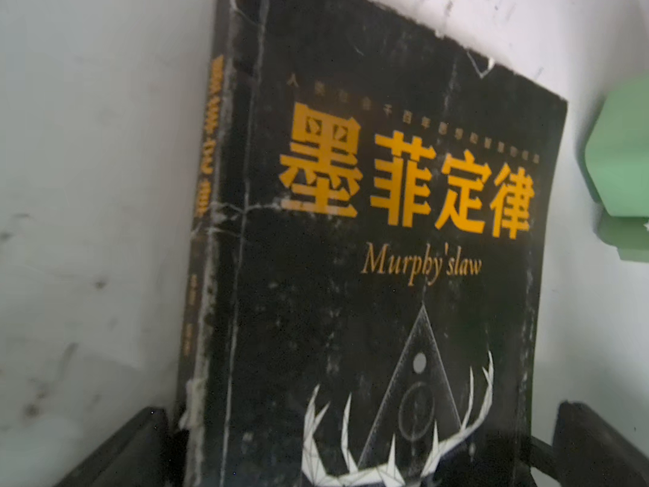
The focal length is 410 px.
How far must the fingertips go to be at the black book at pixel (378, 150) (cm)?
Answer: 6.9
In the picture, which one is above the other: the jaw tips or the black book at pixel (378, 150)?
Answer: the black book at pixel (378, 150)
